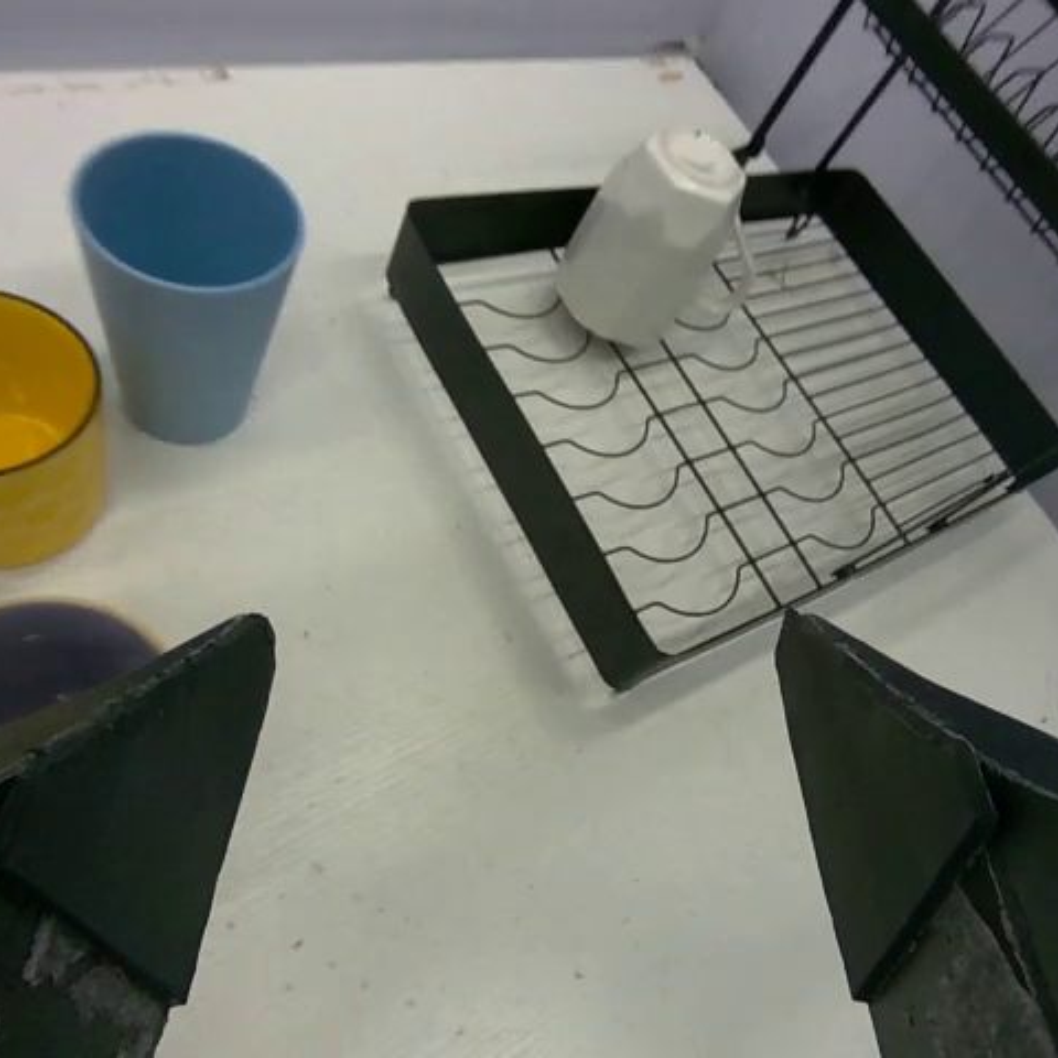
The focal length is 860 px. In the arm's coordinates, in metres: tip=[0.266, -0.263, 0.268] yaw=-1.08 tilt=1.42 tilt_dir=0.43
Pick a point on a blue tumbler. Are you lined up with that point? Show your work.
Blue tumbler: at (186, 225)
Going straight down, the gripper lands at: (315, 915)
Offset right in the image ≈ -0.109 m
Offset up in the image ≈ 0.263 m
Image right, in the arm's axes = (cos(yaw), sin(yaw)) = (cos(-1.08), sin(-1.08)) = (0.471, -0.882)
Image up, in the arm's axes = (-sin(yaw), cos(yaw)) = (0.882, 0.471)
Move = offset right · image right + offset up · image up = -0.109 · (0.471, -0.882) + 0.263 · (0.882, 0.471) = (0.181, 0.220) m
Target = tip + move = (0.266, -0.263) + (0.181, 0.220) = (0.447, -0.043) m
Length of the move = √(0.181² + 0.220²) = 0.285 m
Lined up (within 0.02 m)? 0.285 ≥ 0.02, so no
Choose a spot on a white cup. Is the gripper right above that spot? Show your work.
White cup: at (662, 219)
Going straight down, the gripper lands at: (315, 915)
Offset right in the image ≈ 0.118 m
Offset up in the image ≈ 0.337 m
Image right, in the arm's axes = (cos(yaw), sin(yaw)) = (cos(-1.08), sin(-1.08)) = (0.471, -0.882)
Image up, in the arm's axes = (-sin(yaw), cos(yaw)) = (0.882, 0.471)
Move = offset right · image right + offset up · image up = 0.118 · (0.471, -0.882) + 0.337 · (0.882, 0.471) = (0.353, 0.055) m
Target = tip + move = (0.266, -0.263) + (0.353, 0.055) = (0.619, -0.208) m
Length of the move = √(0.353² + 0.055²) = 0.357 m
Lined up (within 0.02 m)? 0.357 ≥ 0.02, so no
